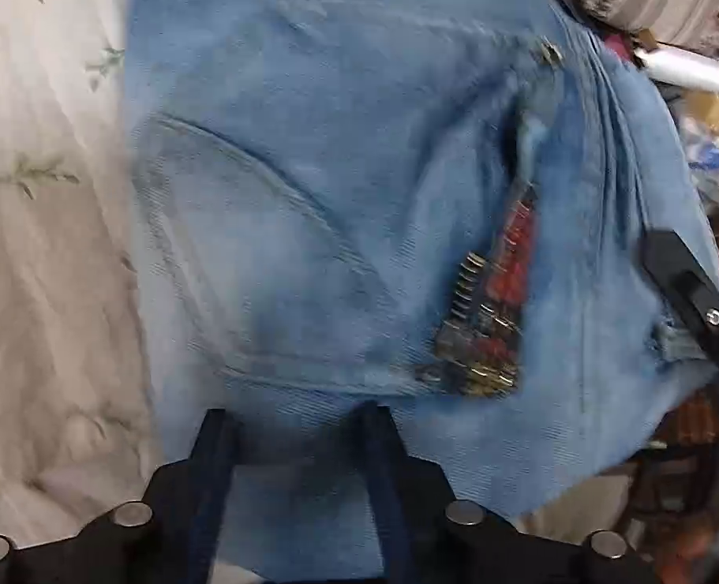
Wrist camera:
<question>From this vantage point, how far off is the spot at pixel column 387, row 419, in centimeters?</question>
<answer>11.1 centimeters or so.</answer>
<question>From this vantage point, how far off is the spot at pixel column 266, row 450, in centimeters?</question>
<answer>12.0 centimeters or so.</answer>
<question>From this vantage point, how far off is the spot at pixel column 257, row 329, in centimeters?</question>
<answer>12.0 centimeters or so.</answer>
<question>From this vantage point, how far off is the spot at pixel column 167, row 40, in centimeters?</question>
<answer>12.7 centimeters or so.</answer>
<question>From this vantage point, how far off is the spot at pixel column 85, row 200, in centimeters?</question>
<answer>11.8 centimeters or so.</answer>
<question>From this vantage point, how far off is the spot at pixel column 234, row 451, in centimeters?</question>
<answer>10.4 centimeters or so.</answer>
